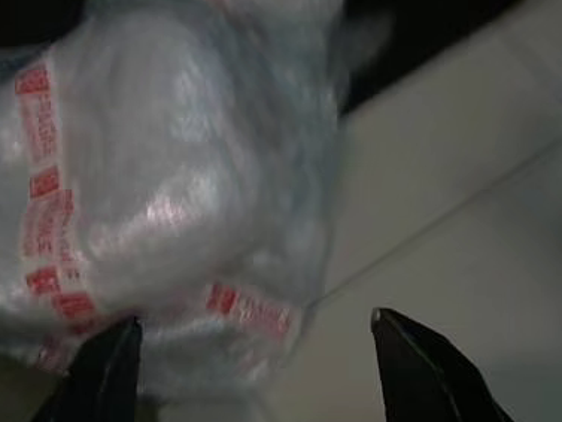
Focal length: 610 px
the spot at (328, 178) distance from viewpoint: 835 millimetres
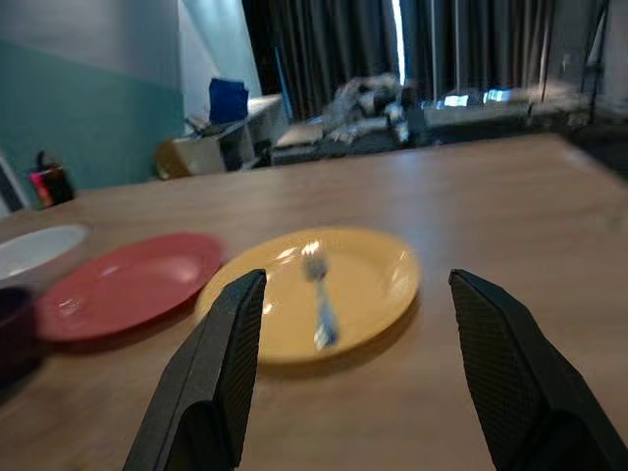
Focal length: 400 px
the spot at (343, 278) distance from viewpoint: 358 millimetres
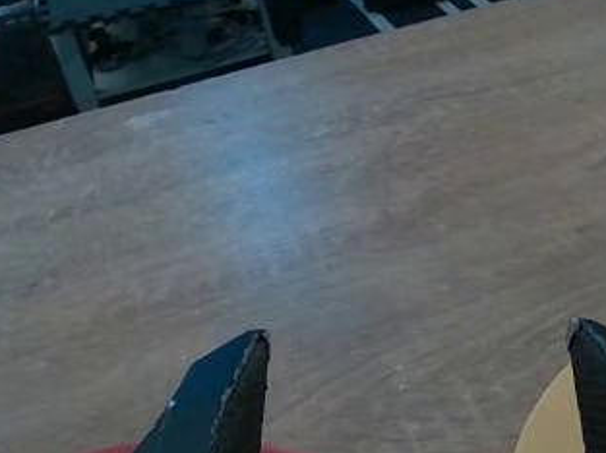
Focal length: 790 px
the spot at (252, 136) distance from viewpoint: 476 millimetres
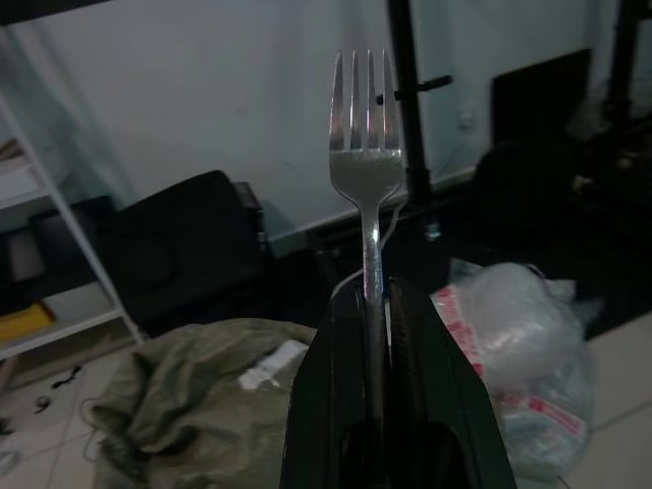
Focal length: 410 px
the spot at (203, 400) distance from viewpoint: 587 millimetres
